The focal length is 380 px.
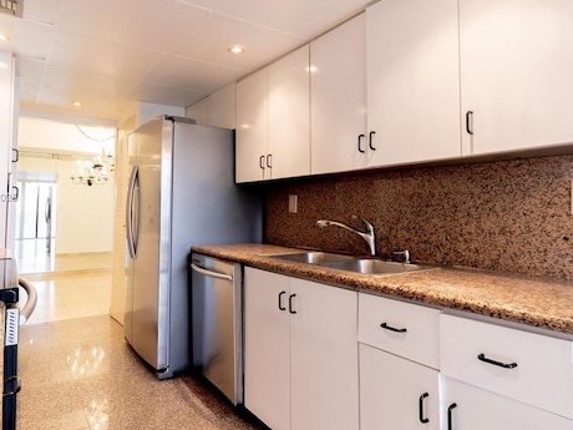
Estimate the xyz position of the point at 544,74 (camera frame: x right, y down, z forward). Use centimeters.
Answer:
(87, -48, 134)

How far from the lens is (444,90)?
1.61 metres

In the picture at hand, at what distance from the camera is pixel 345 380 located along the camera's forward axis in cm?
157

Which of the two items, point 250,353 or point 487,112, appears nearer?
point 487,112

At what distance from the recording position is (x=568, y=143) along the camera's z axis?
4.29 ft

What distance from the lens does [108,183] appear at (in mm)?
8057

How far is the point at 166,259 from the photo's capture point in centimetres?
269

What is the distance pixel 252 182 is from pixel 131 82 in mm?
1343

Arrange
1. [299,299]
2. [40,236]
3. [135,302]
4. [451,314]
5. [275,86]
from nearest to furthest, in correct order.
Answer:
1. [451,314]
2. [299,299]
3. [275,86]
4. [135,302]
5. [40,236]

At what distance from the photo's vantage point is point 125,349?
3.14 meters

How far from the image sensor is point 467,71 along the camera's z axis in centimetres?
153

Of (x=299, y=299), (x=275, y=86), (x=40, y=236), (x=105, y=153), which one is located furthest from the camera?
(x=40, y=236)

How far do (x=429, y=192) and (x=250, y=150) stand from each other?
134 cm

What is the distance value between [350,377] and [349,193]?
1192 mm

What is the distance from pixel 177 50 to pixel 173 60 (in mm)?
179

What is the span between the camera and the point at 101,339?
3.36 meters

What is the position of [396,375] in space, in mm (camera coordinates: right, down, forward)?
(374, 553, 1376)

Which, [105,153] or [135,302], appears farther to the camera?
[105,153]

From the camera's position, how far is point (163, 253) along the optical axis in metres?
2.69

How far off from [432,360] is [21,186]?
8.52m

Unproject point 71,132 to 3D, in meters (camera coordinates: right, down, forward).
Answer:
(-3.76, -1.44, 6.28)

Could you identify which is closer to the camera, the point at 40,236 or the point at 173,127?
the point at 173,127

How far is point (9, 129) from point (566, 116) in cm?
305
